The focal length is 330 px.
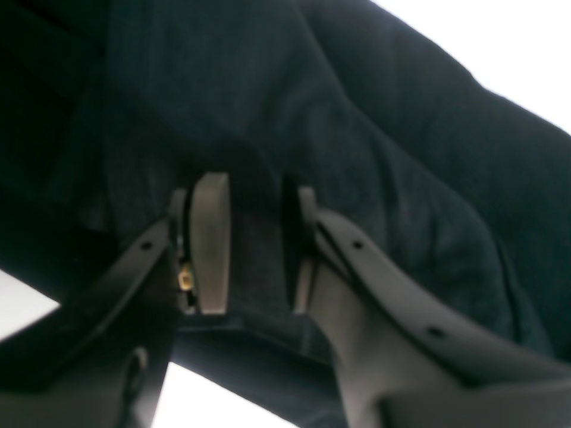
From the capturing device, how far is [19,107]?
0.12m

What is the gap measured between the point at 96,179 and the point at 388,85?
0.12m

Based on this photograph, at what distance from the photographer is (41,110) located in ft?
0.41

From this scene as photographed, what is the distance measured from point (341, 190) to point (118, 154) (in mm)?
90

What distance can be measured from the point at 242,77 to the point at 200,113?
21 millimetres

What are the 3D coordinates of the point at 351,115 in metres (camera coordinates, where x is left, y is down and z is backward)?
(-0.026, -0.039, -0.131)

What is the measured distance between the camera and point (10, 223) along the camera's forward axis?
131 millimetres

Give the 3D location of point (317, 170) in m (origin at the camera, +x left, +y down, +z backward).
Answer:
(-0.012, -0.017, -0.130)

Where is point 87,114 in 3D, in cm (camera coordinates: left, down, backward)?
(8.0, -4.0, -12.4)

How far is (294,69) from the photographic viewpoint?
0.414 feet

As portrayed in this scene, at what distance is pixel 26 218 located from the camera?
0.429 feet

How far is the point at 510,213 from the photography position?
5.66 inches

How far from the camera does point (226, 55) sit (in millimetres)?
124

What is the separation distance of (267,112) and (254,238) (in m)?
0.05

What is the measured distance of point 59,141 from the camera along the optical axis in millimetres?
126

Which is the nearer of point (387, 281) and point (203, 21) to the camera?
point (387, 281)

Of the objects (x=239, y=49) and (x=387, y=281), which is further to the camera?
(x=239, y=49)

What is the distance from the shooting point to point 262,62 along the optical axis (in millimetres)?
125

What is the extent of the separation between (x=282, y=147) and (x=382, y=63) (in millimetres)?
51

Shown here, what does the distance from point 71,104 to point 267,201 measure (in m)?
0.09
